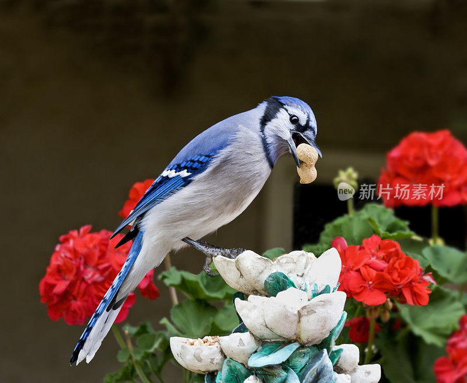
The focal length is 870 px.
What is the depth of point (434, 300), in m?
0.865
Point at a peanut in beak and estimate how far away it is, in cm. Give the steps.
Pixel: (307, 163)
Endpoints: (306, 144), (307, 183)
Size in the image = √((307 − 306)² + (183 − 144)²) = 39 px
Real size ≈ 3.1 cm
Distance from the camera = focal length × real size / size in the image = 870 × 3.1 / 39 = 69.2 cm
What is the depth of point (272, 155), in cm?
69.8
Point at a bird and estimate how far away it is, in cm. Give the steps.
Pixel: (201, 197)
Endpoints: (70, 363), (296, 99)
Size in the image = √((296 − 70)² + (363 − 99)²) = 348 px
Real size ≈ 27.7 cm
Distance from the camera = focal length × real size / size in the image = 870 × 27.7 / 348 = 69.2 cm
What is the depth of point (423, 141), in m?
0.908
